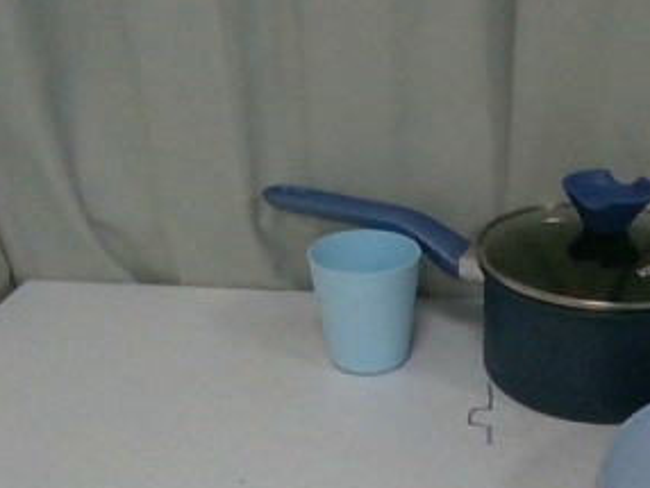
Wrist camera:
* **closest between the spot at (489,55) and the spot at (642,430):** The spot at (642,430).
* **closest to lens, the spot at (610,205) or the spot at (628,150):** The spot at (610,205).
* **depth to the spot at (610,112):** 0.630 metres.
* **the spot at (185,10) z-depth:** 0.647 metres.
